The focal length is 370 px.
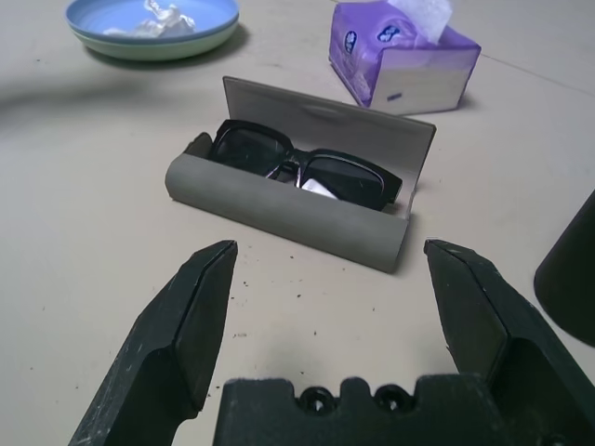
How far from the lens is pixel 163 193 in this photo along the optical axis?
244mm

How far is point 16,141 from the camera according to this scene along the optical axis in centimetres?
27.5

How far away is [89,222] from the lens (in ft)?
0.729

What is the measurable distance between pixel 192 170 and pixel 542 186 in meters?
0.255

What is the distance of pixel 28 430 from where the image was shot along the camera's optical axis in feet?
0.467

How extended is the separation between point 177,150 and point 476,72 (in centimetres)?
34.7

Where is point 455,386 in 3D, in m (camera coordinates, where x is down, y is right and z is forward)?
(0.028, 0.027, 0.061)

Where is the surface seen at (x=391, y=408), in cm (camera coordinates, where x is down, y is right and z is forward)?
(3.1, 1.6, 6.1)

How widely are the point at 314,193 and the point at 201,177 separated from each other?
0.238ft

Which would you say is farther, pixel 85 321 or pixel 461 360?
pixel 85 321

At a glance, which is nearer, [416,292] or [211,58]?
[416,292]

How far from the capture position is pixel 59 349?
166 millimetres

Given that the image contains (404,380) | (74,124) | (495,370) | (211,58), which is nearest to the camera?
(495,370)

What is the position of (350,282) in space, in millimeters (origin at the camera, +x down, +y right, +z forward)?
(33, 30, 203)

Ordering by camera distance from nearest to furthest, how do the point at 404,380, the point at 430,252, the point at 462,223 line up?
1. the point at 430,252
2. the point at 404,380
3. the point at 462,223

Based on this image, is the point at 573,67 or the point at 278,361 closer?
the point at 278,361

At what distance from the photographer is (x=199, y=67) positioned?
0.386 meters

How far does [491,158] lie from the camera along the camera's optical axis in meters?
0.298

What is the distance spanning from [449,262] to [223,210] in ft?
0.503

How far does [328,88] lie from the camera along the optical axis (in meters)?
0.367

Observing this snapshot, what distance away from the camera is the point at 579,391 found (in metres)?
0.066

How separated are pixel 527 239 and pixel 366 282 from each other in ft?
0.383

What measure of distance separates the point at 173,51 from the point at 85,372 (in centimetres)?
32.6
